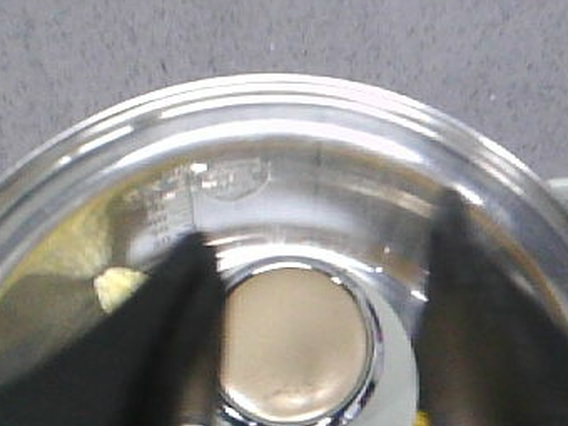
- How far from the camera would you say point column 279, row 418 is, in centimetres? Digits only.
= 19
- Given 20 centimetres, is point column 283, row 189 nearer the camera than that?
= No
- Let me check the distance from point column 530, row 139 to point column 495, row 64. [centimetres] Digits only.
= 6
